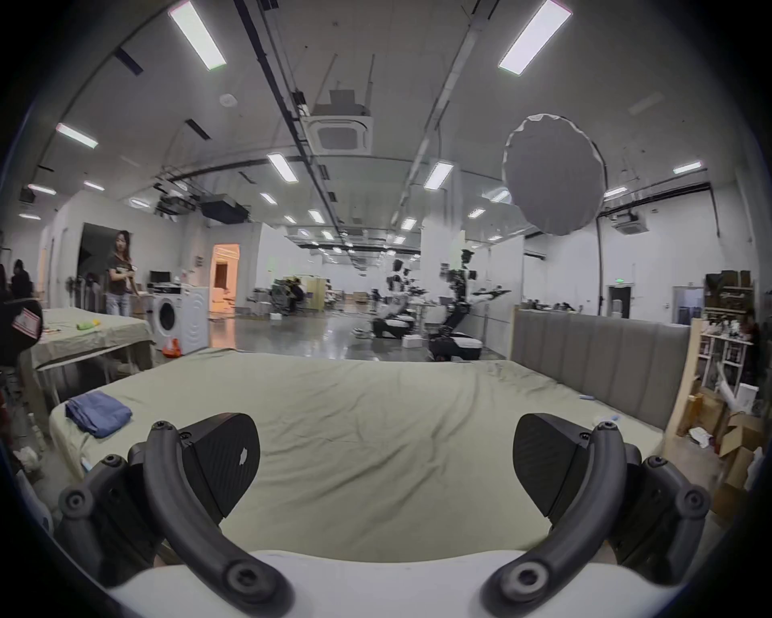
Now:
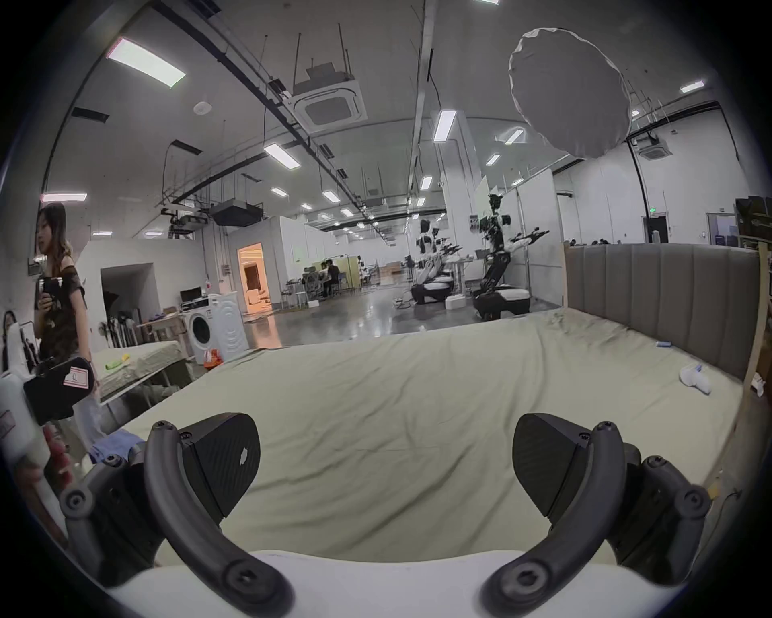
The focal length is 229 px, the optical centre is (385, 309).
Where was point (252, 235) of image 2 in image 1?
[232, 235]
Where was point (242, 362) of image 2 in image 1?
[210, 357]
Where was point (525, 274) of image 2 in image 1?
[482, 326]
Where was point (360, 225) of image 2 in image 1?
[336, 249]
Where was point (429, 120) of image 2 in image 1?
[426, 165]
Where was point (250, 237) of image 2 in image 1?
[230, 235]
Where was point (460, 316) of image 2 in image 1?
[415, 355]
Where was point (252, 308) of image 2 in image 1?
[214, 307]
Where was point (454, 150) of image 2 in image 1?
[442, 199]
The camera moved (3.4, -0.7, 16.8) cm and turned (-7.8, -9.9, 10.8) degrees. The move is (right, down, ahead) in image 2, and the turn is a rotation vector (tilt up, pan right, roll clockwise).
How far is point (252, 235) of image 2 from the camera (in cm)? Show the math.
Match in image 1: (232, 235)
Lens distortion: too large to triangulate
Depth ≈ 687.9 cm
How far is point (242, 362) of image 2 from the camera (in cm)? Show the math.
Match in image 1: (210, 357)
Lens distortion: too large to triangulate
Depth ≈ 102.3 cm
